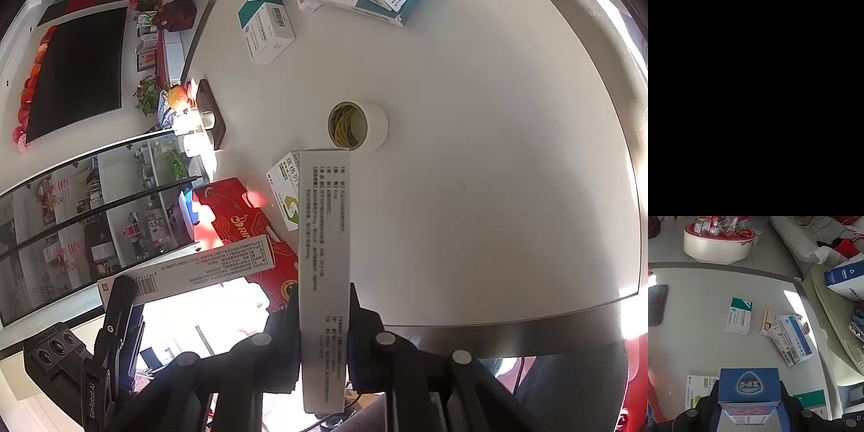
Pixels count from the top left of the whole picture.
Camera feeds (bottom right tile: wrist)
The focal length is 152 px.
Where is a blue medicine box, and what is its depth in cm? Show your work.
Pixel: (749, 389)
Opposite edges: (717, 397), (781, 396)
Apparent size = sqrt((781 - 717)**2 + (397 - 396)**2) = 64 px
Actual size ~ 3.9 cm
Depth = focal length * actual size / apparent size = 152 * 3.9 / 64 = 9.3 cm
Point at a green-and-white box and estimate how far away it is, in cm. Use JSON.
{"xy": [699, 387], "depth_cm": 26.4}
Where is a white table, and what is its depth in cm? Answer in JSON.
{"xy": [701, 313], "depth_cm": 34.6}
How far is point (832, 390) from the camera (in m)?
0.33
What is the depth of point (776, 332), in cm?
33.9
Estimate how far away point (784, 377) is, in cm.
31.5
